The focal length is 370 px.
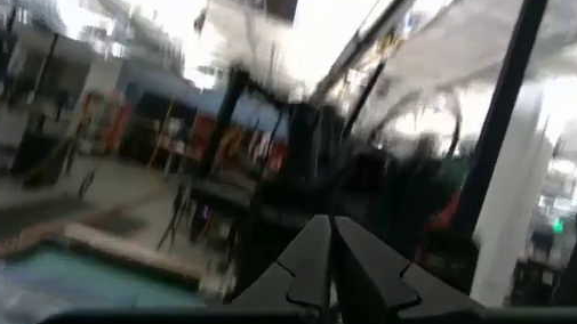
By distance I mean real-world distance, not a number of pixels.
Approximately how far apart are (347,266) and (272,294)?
0.03m

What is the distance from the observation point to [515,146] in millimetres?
3242

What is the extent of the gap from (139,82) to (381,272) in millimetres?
4683

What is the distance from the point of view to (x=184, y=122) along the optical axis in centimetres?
437.9

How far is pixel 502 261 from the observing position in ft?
10.46

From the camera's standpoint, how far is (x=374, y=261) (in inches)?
2.92

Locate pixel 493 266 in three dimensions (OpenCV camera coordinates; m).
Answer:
(1.815, 0.928, 3.200)

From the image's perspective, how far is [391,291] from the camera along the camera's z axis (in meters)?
0.06

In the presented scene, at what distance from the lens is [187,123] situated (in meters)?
4.38

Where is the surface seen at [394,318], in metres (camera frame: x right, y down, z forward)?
(0.017, 0.025, 0.058)

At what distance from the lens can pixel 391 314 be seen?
0.195ft

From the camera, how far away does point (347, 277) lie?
8.5 centimetres

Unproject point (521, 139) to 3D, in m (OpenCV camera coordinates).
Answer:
(2.091, -0.200, 3.238)

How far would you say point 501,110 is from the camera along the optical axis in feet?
2.11
